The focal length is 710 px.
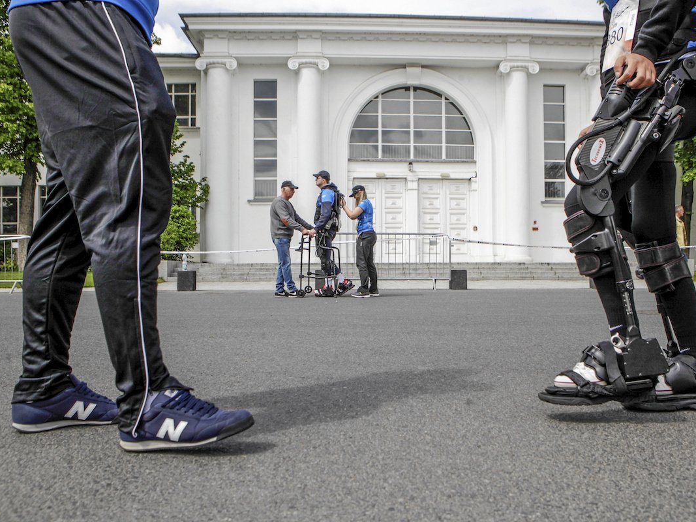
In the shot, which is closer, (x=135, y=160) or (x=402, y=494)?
(x=402, y=494)

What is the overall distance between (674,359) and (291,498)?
68.0 inches

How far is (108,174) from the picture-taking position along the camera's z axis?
2.10 meters

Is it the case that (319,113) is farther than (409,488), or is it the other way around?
(319,113)

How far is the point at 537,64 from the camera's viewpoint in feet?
84.2

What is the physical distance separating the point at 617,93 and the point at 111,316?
1.96m

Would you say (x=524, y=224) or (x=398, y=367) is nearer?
(x=398, y=367)

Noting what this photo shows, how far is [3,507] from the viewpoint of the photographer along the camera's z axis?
64.0 inches

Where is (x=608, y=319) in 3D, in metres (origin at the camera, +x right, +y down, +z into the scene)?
(0.93, 0.21, 2.53)

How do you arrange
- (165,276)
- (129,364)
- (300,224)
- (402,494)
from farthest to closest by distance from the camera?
(165,276) → (300,224) → (129,364) → (402,494)

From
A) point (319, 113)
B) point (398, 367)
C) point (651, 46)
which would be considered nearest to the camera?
point (651, 46)

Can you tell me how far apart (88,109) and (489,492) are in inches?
61.5

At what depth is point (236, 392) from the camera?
300cm

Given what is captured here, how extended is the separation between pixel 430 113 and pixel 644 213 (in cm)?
2437

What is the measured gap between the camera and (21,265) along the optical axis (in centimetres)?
1409

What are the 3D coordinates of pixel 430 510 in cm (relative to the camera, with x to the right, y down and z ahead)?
(18, 56, 158)

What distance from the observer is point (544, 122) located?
87.9 feet

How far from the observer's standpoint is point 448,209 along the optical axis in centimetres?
2656

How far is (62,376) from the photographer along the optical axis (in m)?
2.37

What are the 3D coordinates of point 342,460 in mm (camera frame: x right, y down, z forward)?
(-16, 558, 1969)

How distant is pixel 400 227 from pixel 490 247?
3406mm

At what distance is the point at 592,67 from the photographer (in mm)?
25853

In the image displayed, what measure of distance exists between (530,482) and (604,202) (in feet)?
3.88
